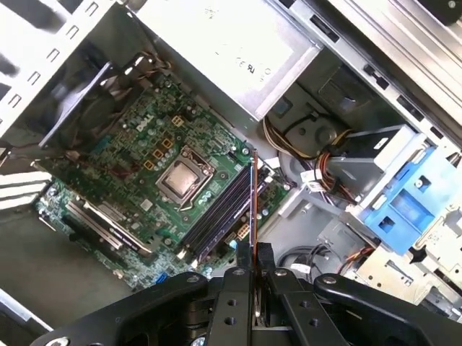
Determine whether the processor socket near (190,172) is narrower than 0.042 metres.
No
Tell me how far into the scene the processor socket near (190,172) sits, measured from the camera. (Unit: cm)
Around 36.9 centimetres
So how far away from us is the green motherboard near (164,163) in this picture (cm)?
Around 37.1 centimetres
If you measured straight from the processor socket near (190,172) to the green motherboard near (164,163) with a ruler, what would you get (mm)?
Around 36 millimetres
